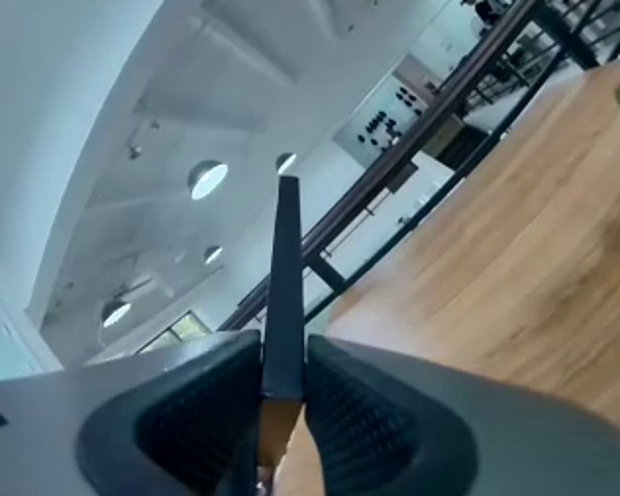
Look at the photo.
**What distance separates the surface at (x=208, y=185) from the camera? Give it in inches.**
116.2 inches

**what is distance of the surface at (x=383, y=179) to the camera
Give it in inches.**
38.9 inches

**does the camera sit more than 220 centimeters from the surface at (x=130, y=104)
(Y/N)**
N

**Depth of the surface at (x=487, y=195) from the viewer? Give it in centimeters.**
62.7 centimeters

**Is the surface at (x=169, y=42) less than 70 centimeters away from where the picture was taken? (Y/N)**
N

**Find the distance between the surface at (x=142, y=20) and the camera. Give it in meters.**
0.934 meters

